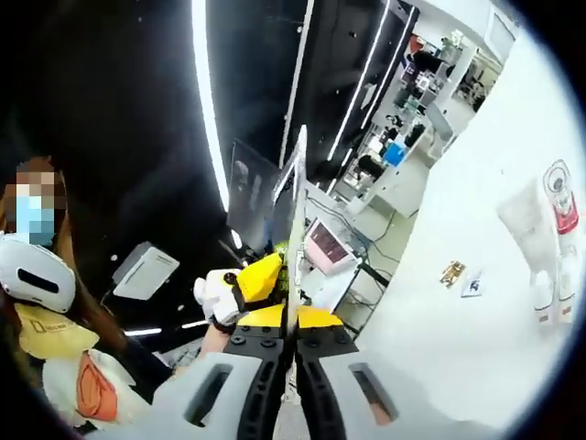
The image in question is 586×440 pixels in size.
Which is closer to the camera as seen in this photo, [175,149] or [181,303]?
[175,149]

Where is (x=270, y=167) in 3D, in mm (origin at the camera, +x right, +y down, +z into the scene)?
(-67, -179, 633)

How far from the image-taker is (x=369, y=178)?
4.45 m

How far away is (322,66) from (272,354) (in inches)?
149.24

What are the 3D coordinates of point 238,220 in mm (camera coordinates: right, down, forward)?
(-278, -1, 1015)

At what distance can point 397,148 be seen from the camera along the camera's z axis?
7.808 feet

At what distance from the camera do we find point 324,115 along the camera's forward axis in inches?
149.22

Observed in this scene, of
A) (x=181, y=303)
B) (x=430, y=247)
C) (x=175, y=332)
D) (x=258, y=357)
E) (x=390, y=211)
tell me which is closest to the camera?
(x=258, y=357)

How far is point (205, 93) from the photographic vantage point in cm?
137.7

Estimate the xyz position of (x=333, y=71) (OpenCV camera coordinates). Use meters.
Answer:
(0.844, -2.918, 2.882)

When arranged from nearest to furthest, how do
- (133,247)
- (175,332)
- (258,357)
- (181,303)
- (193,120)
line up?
(258,357) < (193,120) < (133,247) < (181,303) < (175,332)

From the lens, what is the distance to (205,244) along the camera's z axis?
349.8 cm

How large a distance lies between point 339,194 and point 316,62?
13.024 ft

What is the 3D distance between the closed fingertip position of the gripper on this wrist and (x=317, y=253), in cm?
81.2

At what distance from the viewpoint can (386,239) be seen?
3.20 metres

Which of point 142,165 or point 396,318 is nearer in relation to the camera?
point 396,318

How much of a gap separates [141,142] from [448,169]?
246.0cm

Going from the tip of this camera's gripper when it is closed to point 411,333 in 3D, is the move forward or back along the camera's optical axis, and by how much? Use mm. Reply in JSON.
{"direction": "forward", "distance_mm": 190}

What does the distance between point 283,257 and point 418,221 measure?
795 millimetres

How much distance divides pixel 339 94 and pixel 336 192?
9.812 ft

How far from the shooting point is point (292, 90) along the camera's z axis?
2.50 m

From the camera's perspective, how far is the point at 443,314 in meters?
0.26

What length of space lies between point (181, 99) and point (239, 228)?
1611 millimetres

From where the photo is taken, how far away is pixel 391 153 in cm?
246.2

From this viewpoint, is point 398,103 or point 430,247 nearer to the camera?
point 430,247

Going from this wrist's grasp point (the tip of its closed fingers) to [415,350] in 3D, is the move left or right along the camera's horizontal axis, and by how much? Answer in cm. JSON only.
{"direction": "right", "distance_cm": 24.1}

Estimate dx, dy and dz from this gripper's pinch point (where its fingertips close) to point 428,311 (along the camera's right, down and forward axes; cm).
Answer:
(30.0, 14.9, 19.3)
